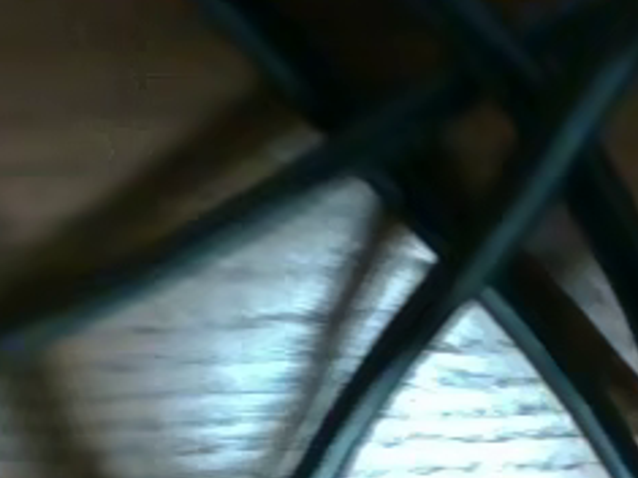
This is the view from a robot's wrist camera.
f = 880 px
(1) Based on this photo, what's the distance between point [609, 112] and point [256, 99] (millimeters)?
Solution: 31 mm
(2) Work out how far point [481, 31] is from the camera's viewpoint. Use millimeters.
Solution: 71 mm
(3) Tell me how far into the scene point [609, 112] sits, measured from the camera. Use millimeters.
Solution: 72 mm
(4) Give the depth of point [563, 313] relative to the camera. Use millimeters.
Solution: 86 mm
(5) Camera distance of point [191, 55] (millimeters)?
Solution: 80 mm
(6) how far between point [191, 55] and point [495, 297]
Use millimeters.
Solution: 35 mm
